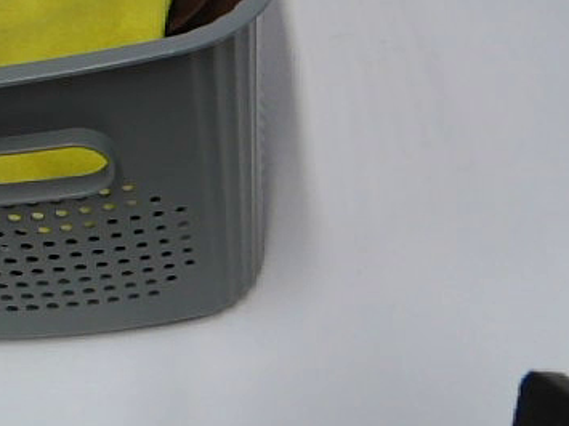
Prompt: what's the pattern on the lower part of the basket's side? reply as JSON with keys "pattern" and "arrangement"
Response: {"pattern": "small holes", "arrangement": "rows"}

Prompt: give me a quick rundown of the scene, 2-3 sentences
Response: A grey plastic basket sits at the left on a plain whitish surface, partly out of frame. It holds something yellow that looks like cloth, plus something dark brown. A black shape, probably part of the gripper, pokes in at the bottom right corner.

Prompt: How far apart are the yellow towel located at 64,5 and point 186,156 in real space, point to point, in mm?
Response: 297

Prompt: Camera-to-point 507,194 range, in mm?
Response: 470

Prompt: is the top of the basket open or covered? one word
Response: open

